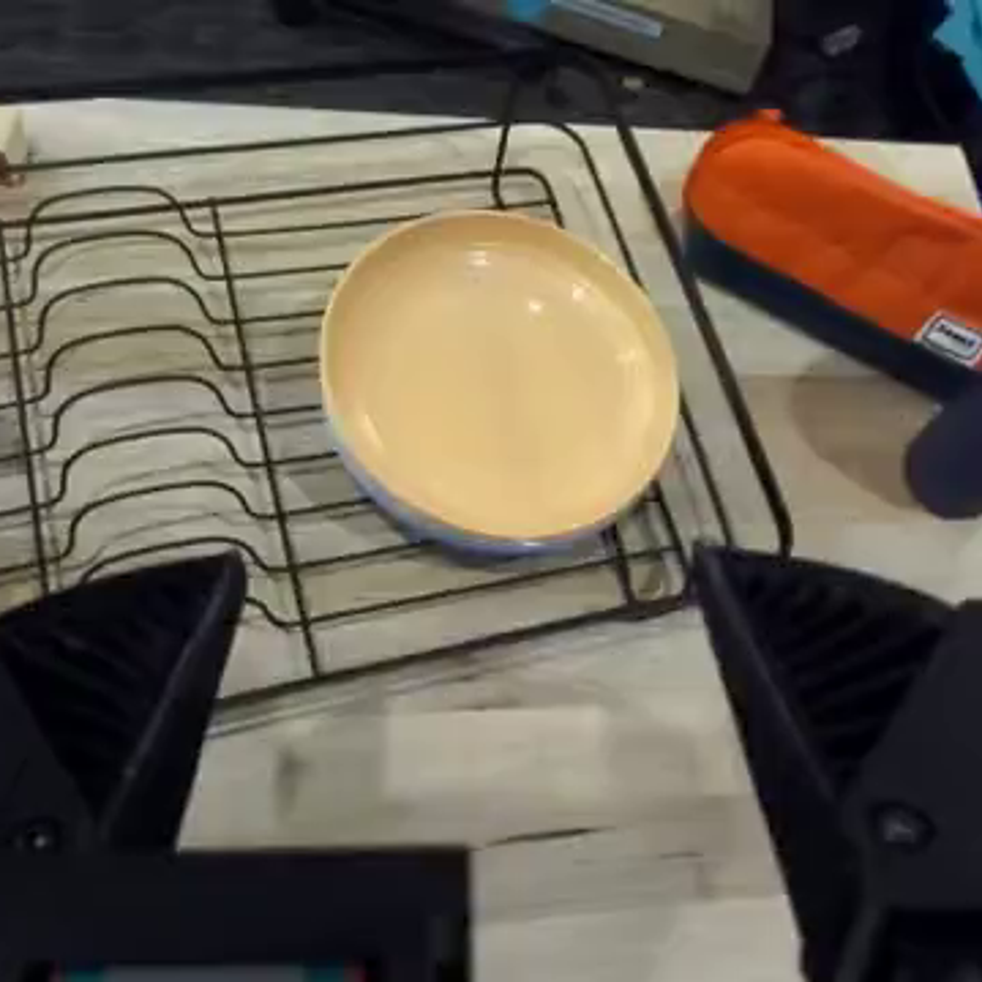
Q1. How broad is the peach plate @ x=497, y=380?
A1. 17.6cm

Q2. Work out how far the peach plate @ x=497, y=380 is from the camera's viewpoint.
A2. 49.6cm

